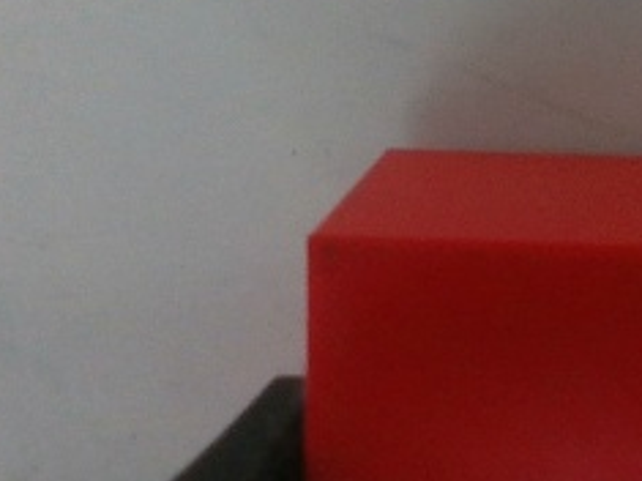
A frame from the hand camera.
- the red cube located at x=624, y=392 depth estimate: 9.6 centimetres
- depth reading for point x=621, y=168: 13.1 centimetres
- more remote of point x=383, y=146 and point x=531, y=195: point x=383, y=146
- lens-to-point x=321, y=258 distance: 9.9 centimetres
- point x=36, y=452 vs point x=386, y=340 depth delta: 5.9 centimetres
